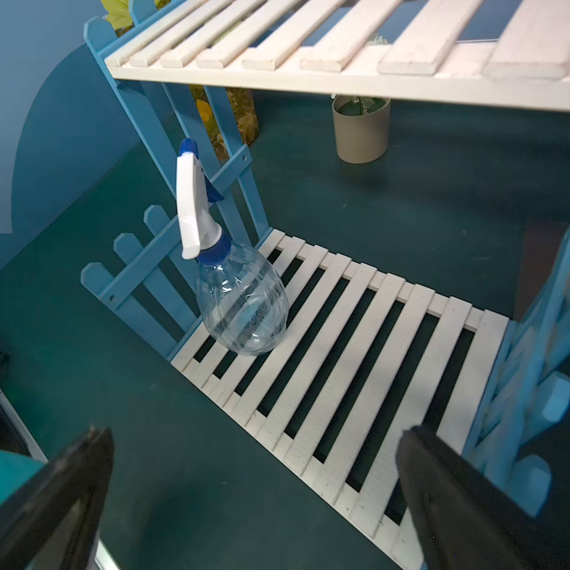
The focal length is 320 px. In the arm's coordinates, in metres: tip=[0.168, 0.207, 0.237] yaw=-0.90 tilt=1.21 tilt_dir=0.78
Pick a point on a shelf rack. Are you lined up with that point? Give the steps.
Shelf rack: pixel (544, 68)
Spot straight below the gripper: (326, 537)
Offset right in the picture ~ 0.099 m
Offset up in the picture ~ 0.073 m
Picture right, in the arm's axes = (cos(yaw), sin(yaw)) = (cos(-0.90), sin(-0.90)) = (0.622, -0.783)
Picture up, in the arm's axes = (-sin(yaw), cos(yaw)) = (0.783, 0.622)
Move = offset right * picture right + offset up * picture up = 0.099 * (0.622, -0.783) + 0.073 * (0.783, 0.622) = (0.119, -0.032) m
Target = tip + move = (0.168, 0.207) + (0.119, -0.032) = (0.287, 0.175) m
Distance to move = sqrt(0.119**2 + (-0.032)**2) = 0.123 m
Lined up (within 0.02 m)? 0.123 >= 0.02, so no
